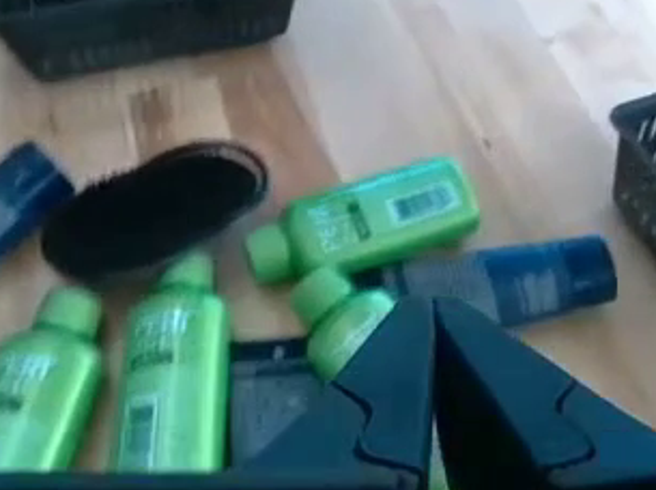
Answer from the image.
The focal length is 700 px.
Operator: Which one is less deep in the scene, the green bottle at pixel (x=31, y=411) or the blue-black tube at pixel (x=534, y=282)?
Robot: green bottle
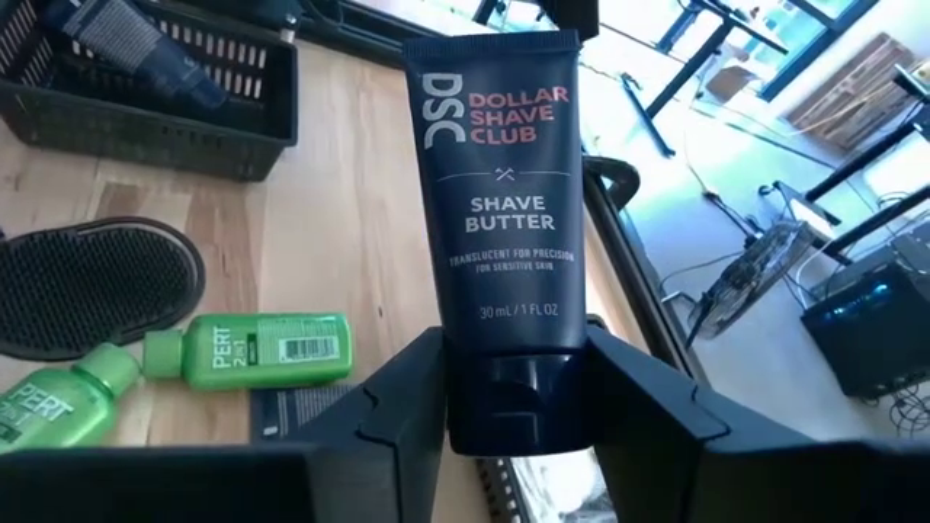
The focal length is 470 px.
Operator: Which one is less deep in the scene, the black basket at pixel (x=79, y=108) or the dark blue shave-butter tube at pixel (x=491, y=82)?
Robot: dark blue shave-butter tube
